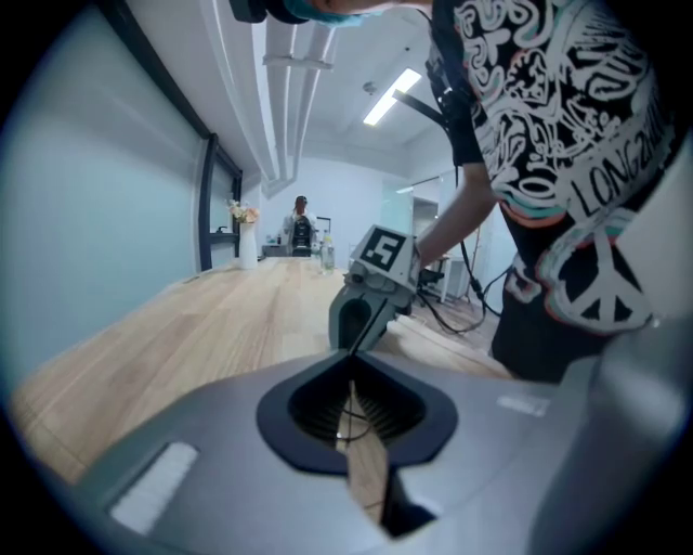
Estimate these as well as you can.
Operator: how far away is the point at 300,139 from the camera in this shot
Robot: It's roughly 160 centimetres from the lens.
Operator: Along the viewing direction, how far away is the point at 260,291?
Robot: It's 49 centimetres away.
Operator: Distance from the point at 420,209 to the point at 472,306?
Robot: I get 258 centimetres.
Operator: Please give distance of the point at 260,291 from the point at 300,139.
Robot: That's roughly 202 centimetres.
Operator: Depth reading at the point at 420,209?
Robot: Somewhere near 375 centimetres.
